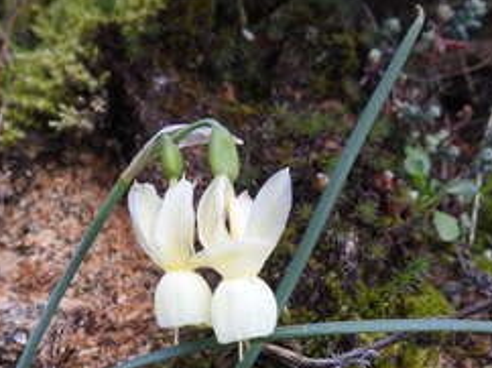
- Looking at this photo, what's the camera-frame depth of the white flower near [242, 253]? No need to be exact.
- 20 cm.
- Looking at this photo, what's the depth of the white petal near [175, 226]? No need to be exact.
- 21 cm.
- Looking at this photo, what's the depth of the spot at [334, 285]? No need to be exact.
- 30 cm.
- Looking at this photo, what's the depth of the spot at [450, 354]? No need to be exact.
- 31 cm.
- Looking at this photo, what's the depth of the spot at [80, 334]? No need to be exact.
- 29 cm.
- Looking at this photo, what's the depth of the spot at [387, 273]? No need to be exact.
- 32 cm.
